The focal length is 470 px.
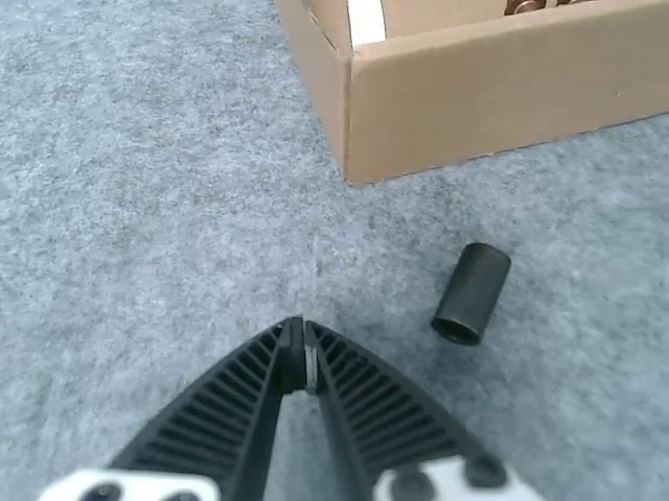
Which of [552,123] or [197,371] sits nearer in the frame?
[197,371]

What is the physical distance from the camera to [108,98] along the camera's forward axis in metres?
0.228

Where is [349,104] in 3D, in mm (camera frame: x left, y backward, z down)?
(-6, -163, -50)

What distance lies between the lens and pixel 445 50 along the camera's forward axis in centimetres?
15.2

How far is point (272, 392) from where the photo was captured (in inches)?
4.14

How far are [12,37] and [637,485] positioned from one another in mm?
347

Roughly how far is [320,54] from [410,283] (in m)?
0.091

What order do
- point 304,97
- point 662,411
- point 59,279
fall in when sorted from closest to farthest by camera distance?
point 662,411, point 59,279, point 304,97

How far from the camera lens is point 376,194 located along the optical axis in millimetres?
203

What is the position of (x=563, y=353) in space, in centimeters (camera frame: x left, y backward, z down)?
(-8.3, -17.0, 3.7)

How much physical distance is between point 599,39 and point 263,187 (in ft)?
0.453

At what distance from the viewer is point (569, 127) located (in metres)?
0.212

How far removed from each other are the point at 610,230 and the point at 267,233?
141mm

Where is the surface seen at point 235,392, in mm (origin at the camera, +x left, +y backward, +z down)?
(20, -98, 29)

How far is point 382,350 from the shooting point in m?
0.170

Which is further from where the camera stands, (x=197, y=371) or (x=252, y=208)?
(x=252, y=208)

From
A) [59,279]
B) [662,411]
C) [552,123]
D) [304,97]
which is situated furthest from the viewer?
[304,97]

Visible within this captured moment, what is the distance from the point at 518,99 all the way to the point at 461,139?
0.026 meters

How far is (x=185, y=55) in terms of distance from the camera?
244 mm

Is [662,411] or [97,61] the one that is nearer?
[662,411]

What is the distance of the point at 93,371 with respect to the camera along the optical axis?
0.544 feet

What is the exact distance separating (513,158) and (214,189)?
0.437 ft

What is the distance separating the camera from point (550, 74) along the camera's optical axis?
0.176m
